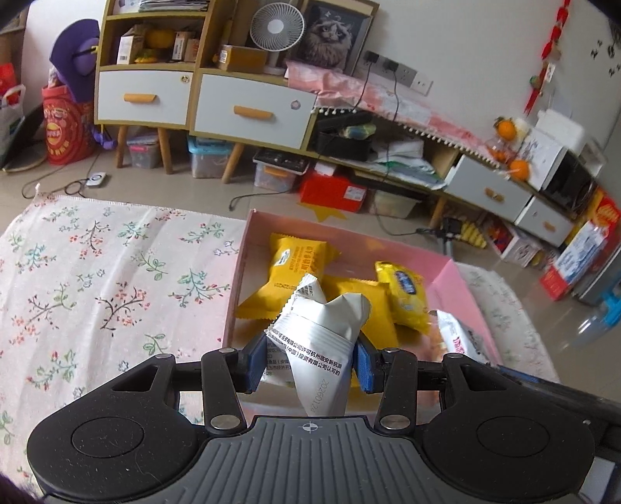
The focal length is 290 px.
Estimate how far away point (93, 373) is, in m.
0.164
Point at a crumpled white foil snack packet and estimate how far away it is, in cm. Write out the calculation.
Pixel: (319, 341)
Endpoints: (267, 335), (352, 356)
Apparent size = sqrt((352 - 267)^2 + (356 - 335)^2) = 88 px
Actual size: about 4.0 cm
Distance from the camera = focal length * actual size / apparent size = 290 * 4.0 / 88 = 13.2 cm
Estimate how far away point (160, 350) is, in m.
0.202
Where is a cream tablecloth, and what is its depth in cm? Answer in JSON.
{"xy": [97, 279], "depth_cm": 22.2}
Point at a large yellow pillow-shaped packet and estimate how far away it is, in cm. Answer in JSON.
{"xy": [297, 262], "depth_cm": 24.2}
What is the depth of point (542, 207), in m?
1.044
